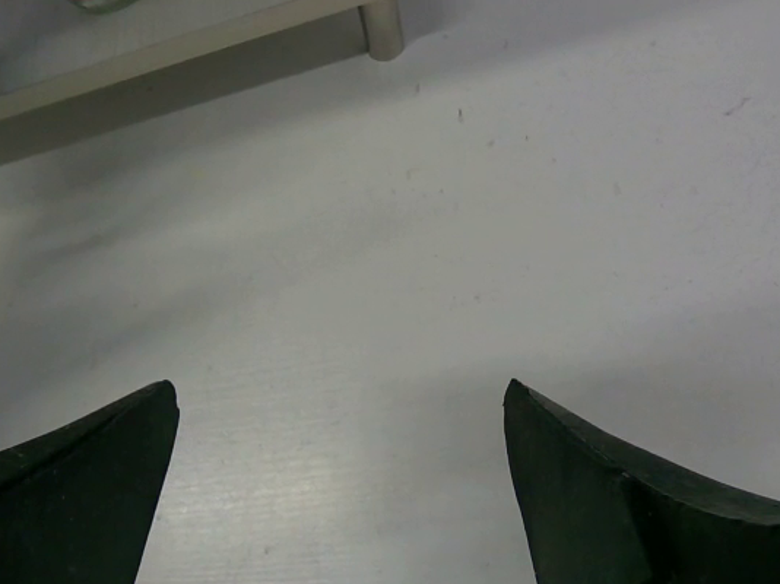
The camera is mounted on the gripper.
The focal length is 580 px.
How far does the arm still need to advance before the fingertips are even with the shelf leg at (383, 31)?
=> 28.8 cm
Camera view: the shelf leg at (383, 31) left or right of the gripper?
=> right
